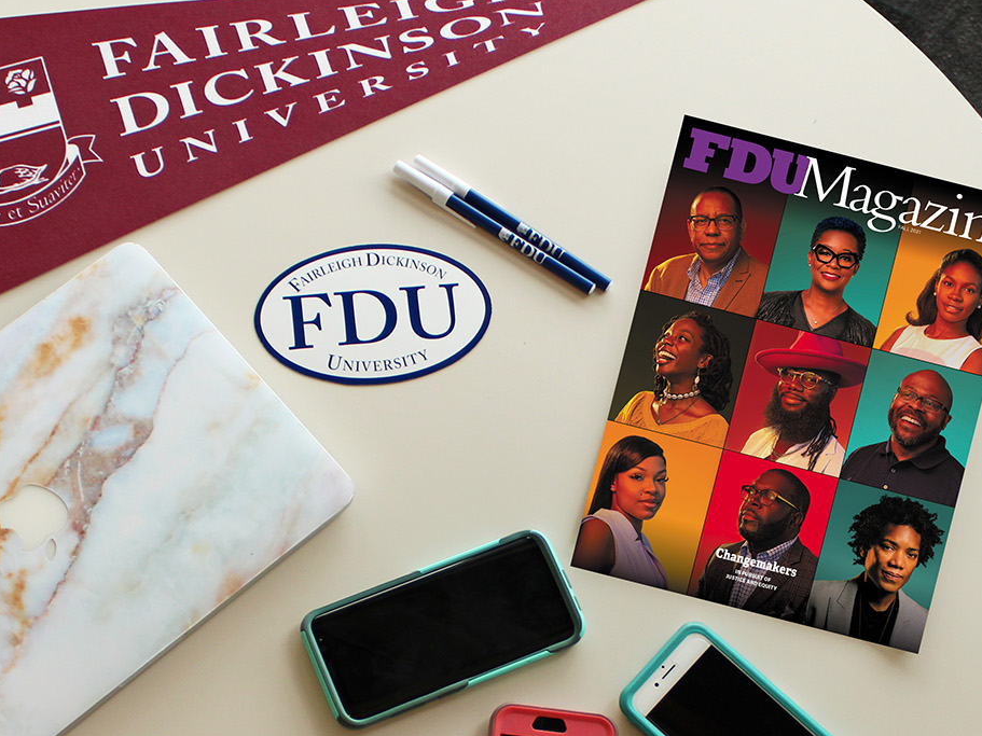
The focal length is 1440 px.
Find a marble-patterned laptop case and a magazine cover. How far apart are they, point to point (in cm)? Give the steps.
Marble-patterned laptop case: at (7, 597), depth: about 79.9 cm
Magazine cover: at (800, 384), depth: about 85.8 cm
Difference across the image: about 47.1 cm
Depth difference = 85.8 - 79.9 = 5.9 cm
Straight-line distance = sqrt(difference across the image^2 + depth difference^2) = sqrt(47.1^2 + 5.9^2) = 47.5 cm
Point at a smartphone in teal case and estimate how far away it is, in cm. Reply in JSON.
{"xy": [440, 627], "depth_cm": 82.5}
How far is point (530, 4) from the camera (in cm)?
88.8
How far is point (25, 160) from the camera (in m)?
0.85
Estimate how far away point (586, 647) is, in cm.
83.9
